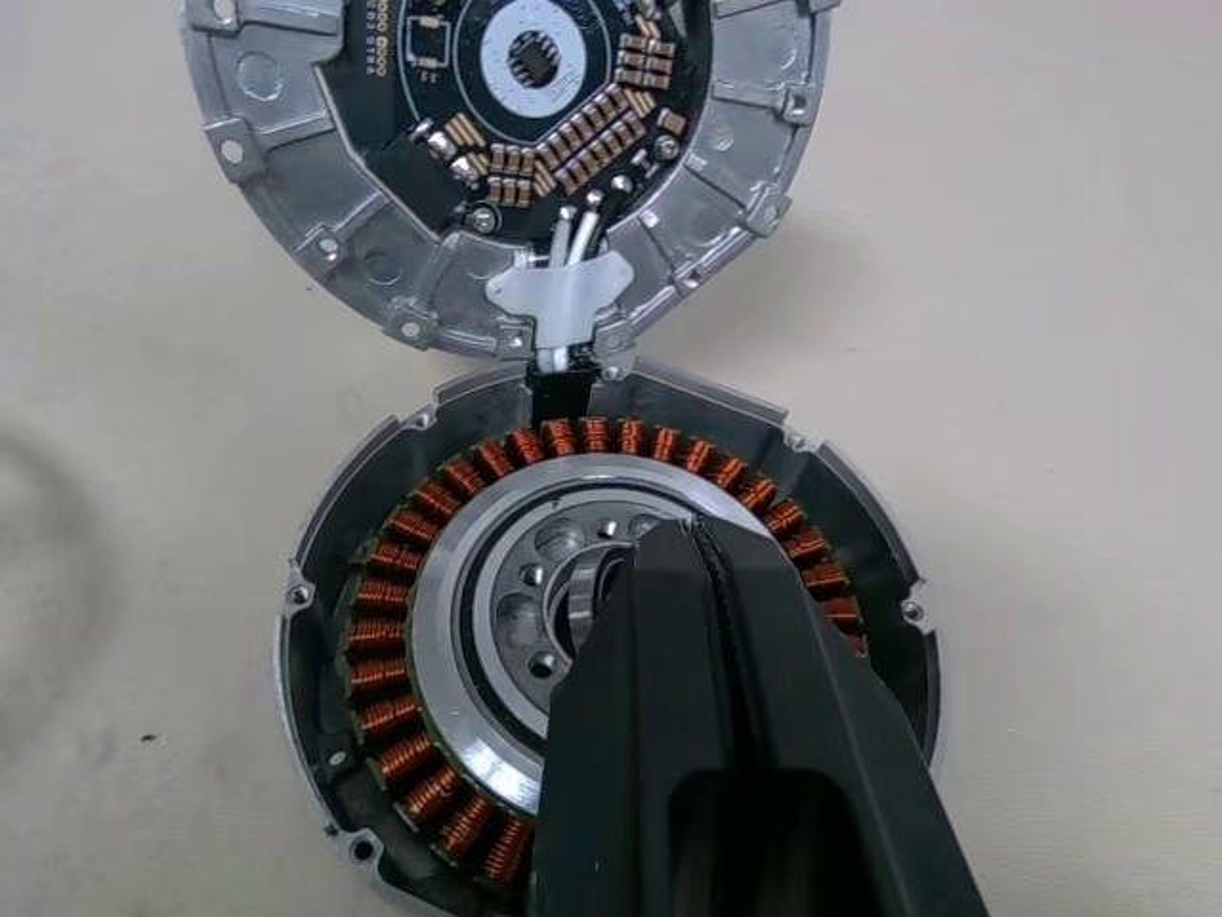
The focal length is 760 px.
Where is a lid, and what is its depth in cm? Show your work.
Location: (510, 176)
Edges: (237, 185), (789, 185)
Span in the image = 789 − 237 = 552 px
Real span ≈ 8.5 cm
Depth = focal length × real span / span in the image = 760 × 8.5 / 552 = 11.7 cm
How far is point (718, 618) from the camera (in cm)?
7.1
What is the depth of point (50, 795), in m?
0.107
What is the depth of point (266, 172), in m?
0.105
